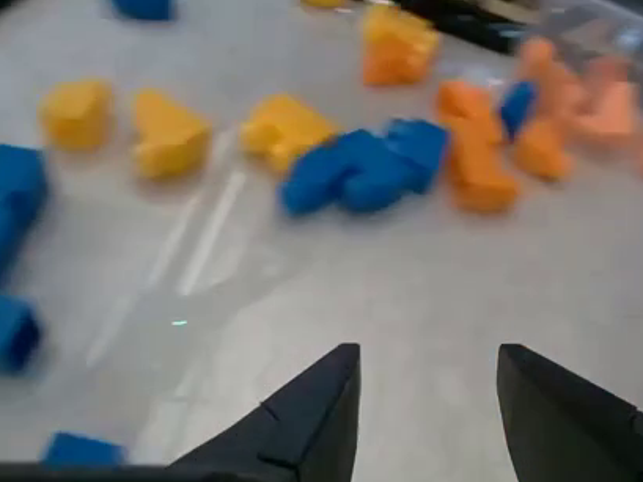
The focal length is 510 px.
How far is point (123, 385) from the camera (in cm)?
29.2
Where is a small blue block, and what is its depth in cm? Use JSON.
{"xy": [74, 449], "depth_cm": 23.5}
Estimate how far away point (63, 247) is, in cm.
33.3
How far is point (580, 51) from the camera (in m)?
0.513
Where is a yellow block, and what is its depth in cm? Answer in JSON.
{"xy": [169, 151], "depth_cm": 36.9}
